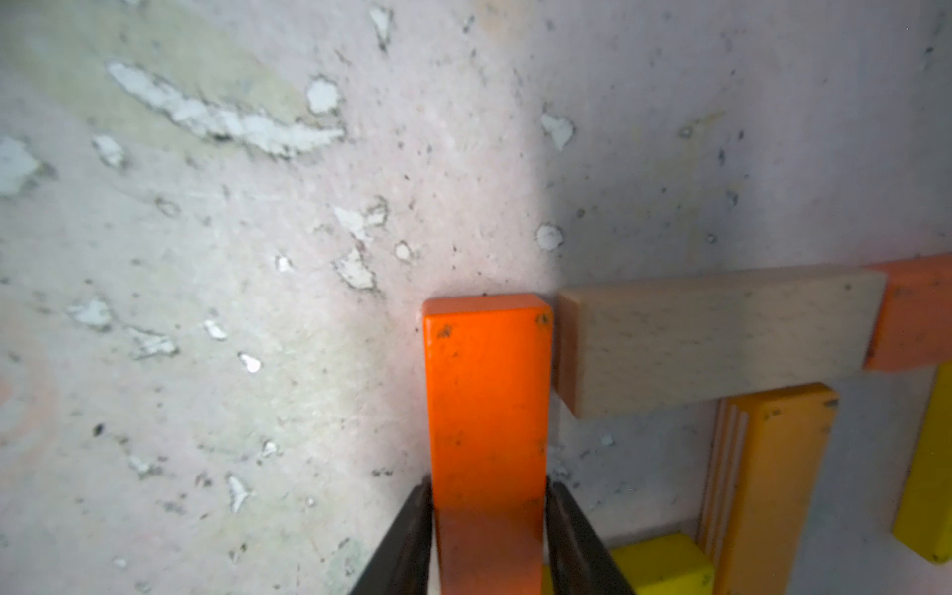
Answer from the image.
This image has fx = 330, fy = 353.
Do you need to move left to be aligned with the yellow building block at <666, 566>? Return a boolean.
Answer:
False
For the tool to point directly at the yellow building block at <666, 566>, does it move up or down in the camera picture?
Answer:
Down.
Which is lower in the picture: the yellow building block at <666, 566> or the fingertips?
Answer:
The yellow building block at <666, 566>.
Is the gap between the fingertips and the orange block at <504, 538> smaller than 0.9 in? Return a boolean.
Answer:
True
